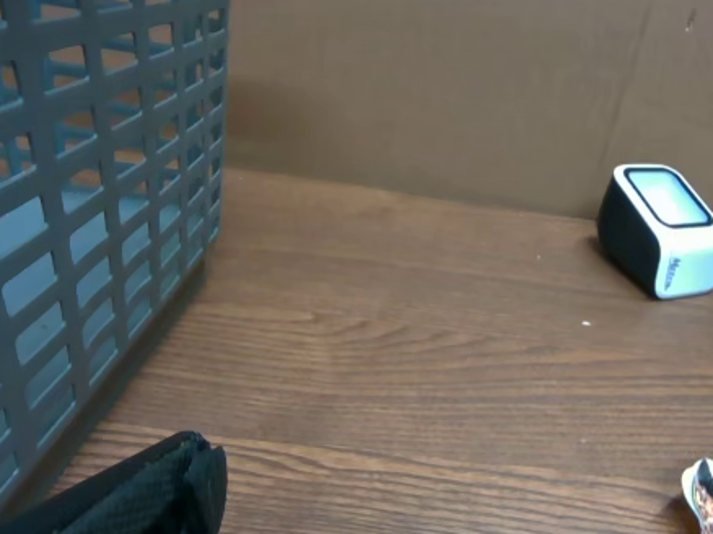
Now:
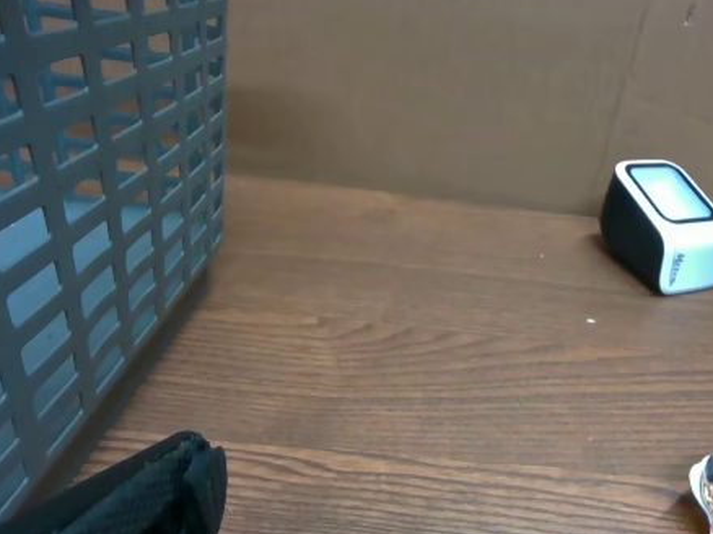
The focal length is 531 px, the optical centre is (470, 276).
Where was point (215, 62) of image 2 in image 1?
[216, 55]
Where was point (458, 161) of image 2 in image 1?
[457, 161]
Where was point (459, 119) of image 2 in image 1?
[459, 119]
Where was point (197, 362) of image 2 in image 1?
[191, 356]
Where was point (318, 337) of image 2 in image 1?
[313, 334]
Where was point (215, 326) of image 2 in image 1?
[210, 320]
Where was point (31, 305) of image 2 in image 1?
[27, 294]
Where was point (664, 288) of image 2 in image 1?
[660, 293]
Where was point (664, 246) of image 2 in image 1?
[661, 250]
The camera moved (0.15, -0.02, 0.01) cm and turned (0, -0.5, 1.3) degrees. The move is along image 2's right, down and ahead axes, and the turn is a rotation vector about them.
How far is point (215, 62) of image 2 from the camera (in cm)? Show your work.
Match in image 1: (216, 55)
Lens distortion: small
Corrected for the turn = (216, 55) rotated by (0, 0.5, -1.3) degrees = (217, 62)
Shift in x = 217 − 215 = 2 px, too small to triangulate
Depth ≈ 34.0 cm
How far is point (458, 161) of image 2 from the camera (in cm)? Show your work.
Match in image 1: (457, 161)
Lens distortion: small
Corrected for the turn = (457, 161) rotated by (0, 0.5, -1.3) degrees = (459, 161)
Shift in x = 459 − 458 = 1 px, too small to triangulate
Depth ≈ 60.7 cm
